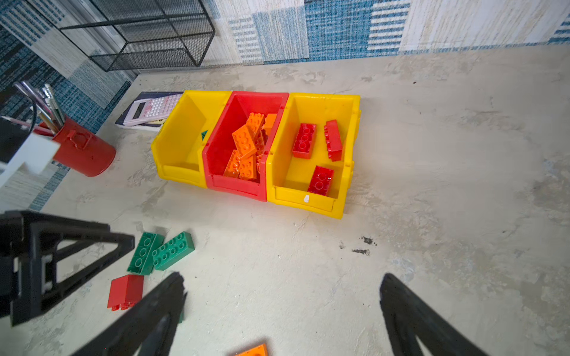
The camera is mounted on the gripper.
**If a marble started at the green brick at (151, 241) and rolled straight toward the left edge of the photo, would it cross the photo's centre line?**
no

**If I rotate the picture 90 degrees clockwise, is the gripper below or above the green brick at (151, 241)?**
below

